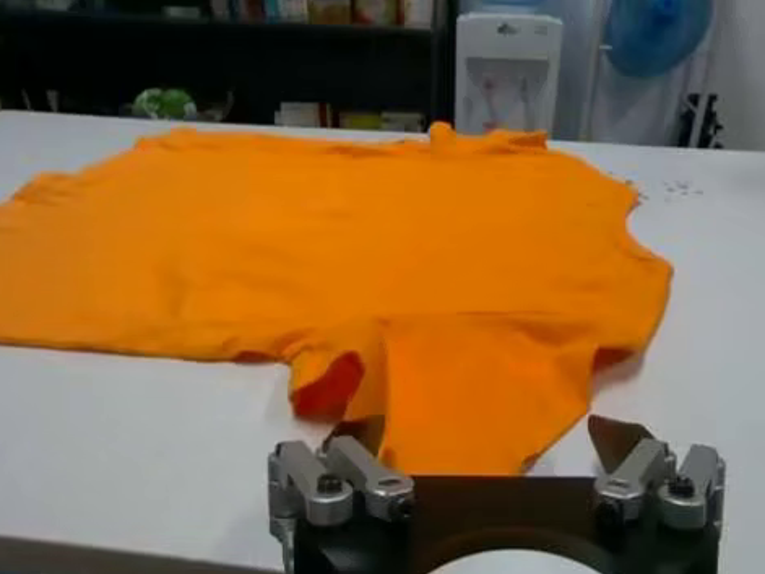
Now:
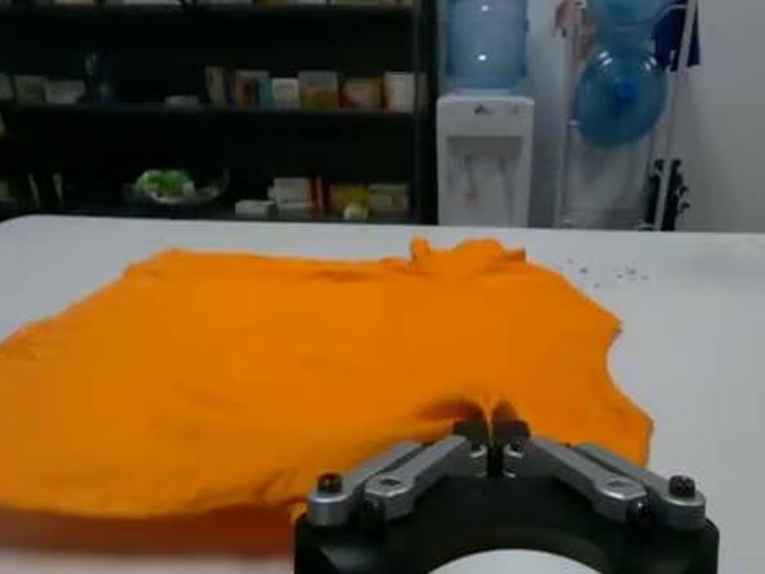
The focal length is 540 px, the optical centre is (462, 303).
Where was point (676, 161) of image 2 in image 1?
[712, 96]
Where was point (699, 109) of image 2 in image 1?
[741, 38]
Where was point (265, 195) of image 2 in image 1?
[271, 121]
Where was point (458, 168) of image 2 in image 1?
[478, 93]
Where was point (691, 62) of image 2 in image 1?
out of view
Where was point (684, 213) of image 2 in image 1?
hidden
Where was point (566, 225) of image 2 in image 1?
hidden
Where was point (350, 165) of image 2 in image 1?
[361, 90]
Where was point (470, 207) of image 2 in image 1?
hidden
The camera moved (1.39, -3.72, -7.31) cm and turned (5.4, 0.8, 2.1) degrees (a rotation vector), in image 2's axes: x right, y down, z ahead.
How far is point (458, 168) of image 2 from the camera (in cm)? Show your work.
Same point in image 1: (478, 93)
Lens distortion: small
With the camera's turn undone = (478, 93) rotated by (-5.4, -0.8, -2.1) degrees = (464, 149)
Shift in y = 149 − 168 = -19 px
Pixels from centre = 149 − 303 = -154 px
Depth = (focal length × move down − pixels from centre × move ahead) ÷ shift = (540 × (-3.72) − (-154) × (-7.31)) ÷ (-19) = (-2008.8 − 1125.74) ÷ (-19) = -3134.54 ÷ (-19) = 165.0 cm
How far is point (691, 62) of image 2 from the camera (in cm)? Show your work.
Same point in image 1: out of view, so can't triangulate
Estimated depth ≈ 151.7 cm
